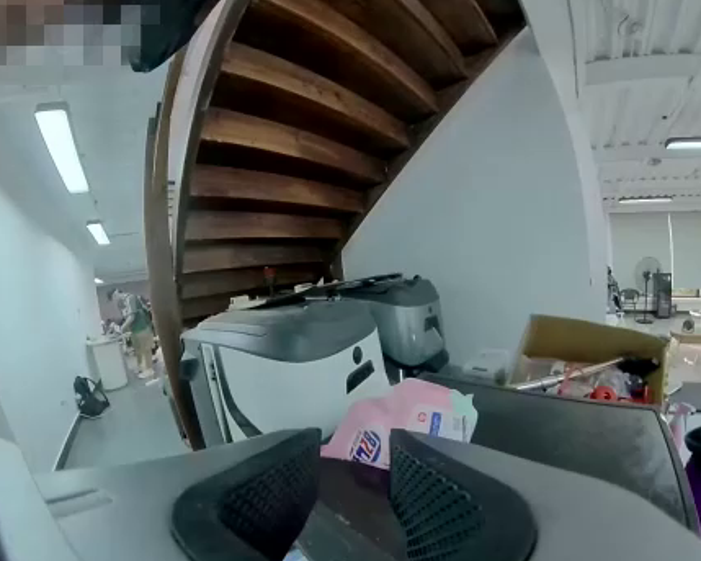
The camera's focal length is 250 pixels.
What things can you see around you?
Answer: I can see a staircase, two bulky grey and white plastic units, a pouch, a cardboard box of items, a standing fan and ceiling lights.
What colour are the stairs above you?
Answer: Dark brown
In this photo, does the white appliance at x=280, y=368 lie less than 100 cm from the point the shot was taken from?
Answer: yes
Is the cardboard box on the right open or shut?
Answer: The cardboard box is open, with items showing inside.
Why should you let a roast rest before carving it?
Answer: Resting lets the juices settle back into the meat so that less runs out when it is cut.
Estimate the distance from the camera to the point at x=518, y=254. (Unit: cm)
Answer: 119.8
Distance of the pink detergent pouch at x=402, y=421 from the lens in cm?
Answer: 27.4
